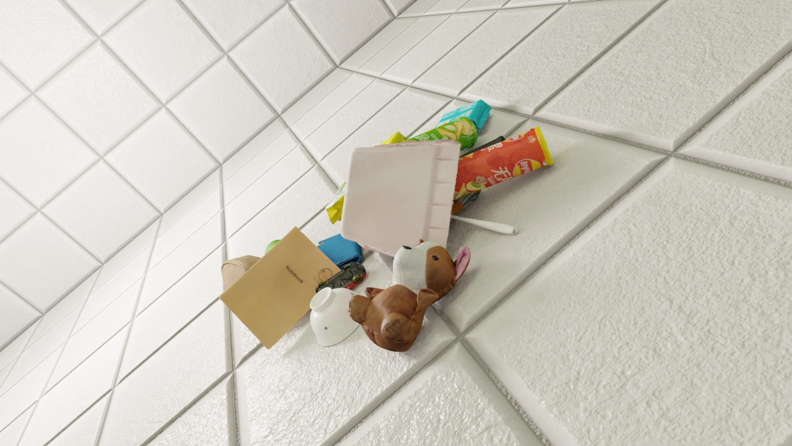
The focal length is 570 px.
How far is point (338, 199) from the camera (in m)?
1.24
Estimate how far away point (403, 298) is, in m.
0.81
